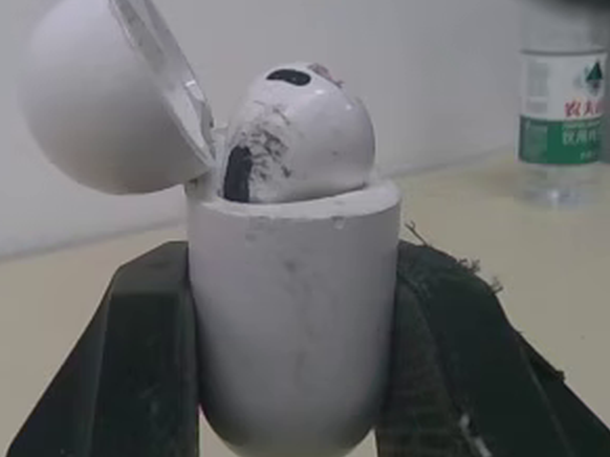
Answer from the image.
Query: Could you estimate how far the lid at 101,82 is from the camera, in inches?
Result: Depth: 2.8 inches.
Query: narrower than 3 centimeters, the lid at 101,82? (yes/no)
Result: yes
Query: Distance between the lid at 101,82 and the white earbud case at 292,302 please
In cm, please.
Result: It's about 2.6 centimeters.
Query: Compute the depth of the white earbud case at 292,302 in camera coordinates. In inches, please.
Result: Roughly 2.9 inches.
